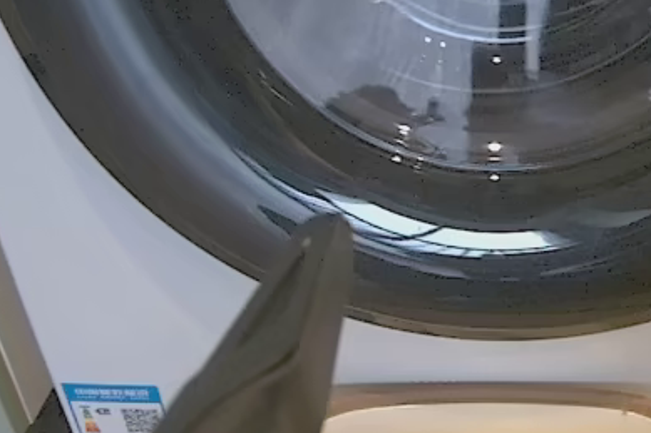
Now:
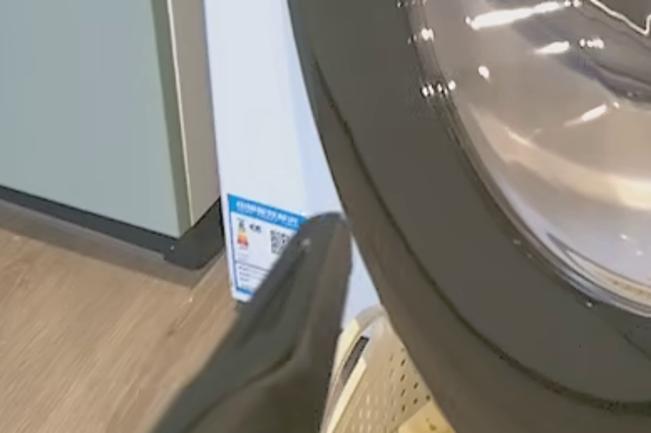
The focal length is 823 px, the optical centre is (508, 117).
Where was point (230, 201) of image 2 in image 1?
[66, 390]
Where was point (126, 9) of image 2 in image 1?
out of view
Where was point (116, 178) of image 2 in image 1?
out of view
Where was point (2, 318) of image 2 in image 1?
out of view
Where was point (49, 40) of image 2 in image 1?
out of view
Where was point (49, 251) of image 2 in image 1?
out of view
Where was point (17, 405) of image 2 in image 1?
out of view
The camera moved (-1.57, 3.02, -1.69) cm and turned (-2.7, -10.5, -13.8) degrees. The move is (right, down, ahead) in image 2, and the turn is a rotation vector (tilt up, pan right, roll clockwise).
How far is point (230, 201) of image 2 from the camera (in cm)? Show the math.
Match in image 1: (66, 390)
Lens distortion: small
Corrected for the turn = (66, 390) rotated by (2.7, 10.5, 13.8) degrees = (206, 243)
Parallax in y = 243 - 201 = 42 px
Pixels from centre = 243 - 117 = 126 px
Depth = (focal length * move down - pixels from centre * move ahead) / parallax = (823 * 3.02 - 126 * (-1.69)) / 42 = (2485.46 - (-212.94)) / 42 = 2698.4 / 42 = 64.2 cm
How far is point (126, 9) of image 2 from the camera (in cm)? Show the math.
Match in image 1: out of view, so can't triangulate
Depth by eye ~ 55.3 cm
